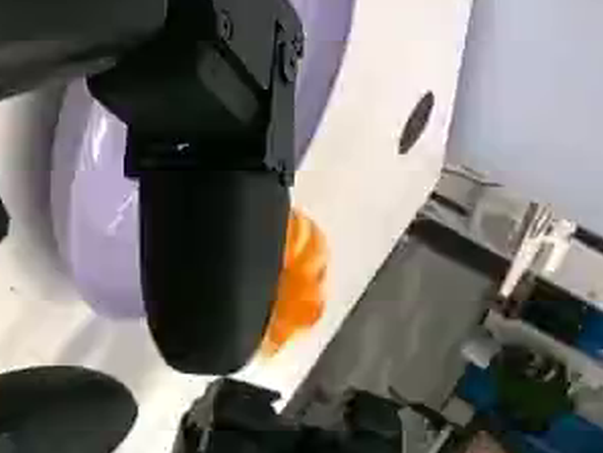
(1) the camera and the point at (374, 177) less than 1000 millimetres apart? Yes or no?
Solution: yes
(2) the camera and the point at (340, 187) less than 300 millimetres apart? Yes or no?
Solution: no
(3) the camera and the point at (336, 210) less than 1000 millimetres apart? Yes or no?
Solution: yes
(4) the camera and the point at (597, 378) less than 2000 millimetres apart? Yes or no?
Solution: no
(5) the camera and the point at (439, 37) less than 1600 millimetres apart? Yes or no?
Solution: yes
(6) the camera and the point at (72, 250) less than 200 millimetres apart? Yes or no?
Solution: no
